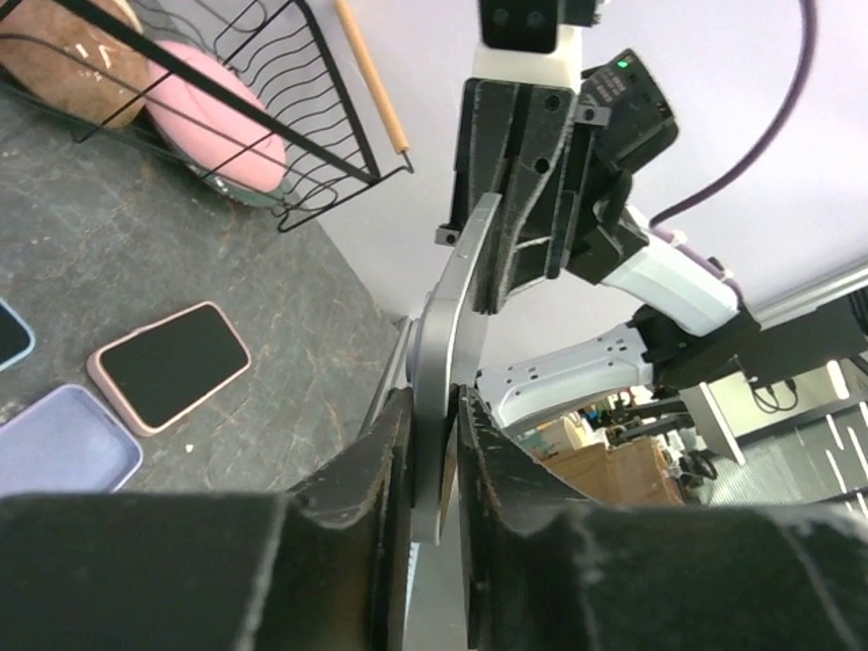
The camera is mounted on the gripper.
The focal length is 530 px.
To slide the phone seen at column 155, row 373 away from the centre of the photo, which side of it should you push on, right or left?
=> Right.
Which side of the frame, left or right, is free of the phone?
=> Right.
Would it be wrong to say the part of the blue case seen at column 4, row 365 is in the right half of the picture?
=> Yes.
